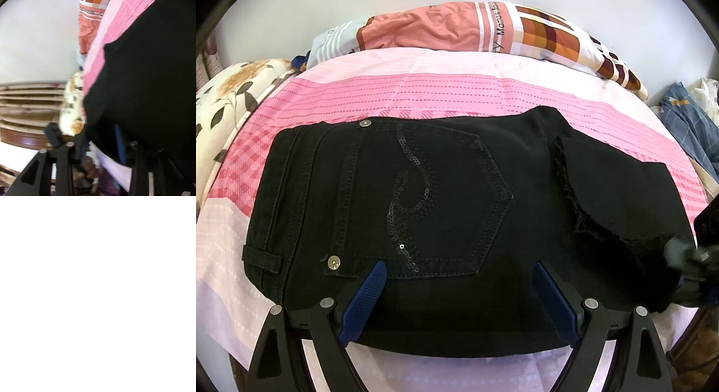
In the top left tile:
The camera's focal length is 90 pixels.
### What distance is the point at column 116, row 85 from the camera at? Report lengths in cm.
16.6 cm

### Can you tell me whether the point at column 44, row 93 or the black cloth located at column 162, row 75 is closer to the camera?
The black cloth located at column 162, row 75

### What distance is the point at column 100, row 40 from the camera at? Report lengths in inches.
13.9 in

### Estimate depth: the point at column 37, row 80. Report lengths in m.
1.120 m

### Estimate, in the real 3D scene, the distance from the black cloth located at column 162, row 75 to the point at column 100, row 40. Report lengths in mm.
367 mm

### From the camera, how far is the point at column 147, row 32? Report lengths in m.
0.084 m

